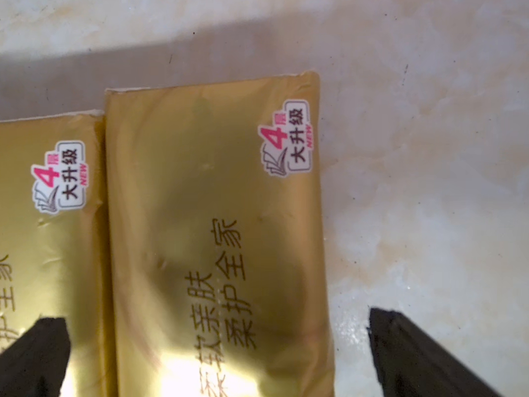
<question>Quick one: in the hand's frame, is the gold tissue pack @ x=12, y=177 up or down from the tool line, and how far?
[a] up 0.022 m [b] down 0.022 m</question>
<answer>a</answer>
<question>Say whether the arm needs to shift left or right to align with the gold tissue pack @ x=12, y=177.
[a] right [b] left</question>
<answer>b</answer>
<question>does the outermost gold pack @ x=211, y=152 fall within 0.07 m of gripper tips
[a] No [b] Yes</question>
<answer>b</answer>
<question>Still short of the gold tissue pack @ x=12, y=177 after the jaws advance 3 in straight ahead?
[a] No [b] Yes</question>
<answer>a</answer>
